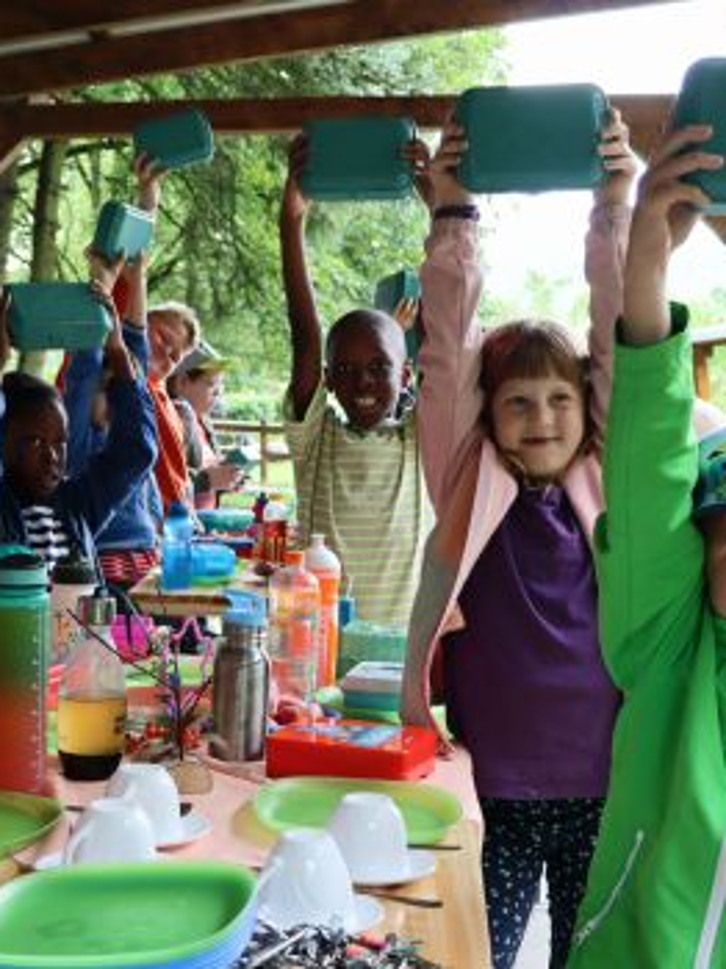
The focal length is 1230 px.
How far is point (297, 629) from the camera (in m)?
2.340
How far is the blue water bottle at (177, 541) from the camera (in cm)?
409.0
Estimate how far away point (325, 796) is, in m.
1.700
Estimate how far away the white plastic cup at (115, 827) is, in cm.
142.3
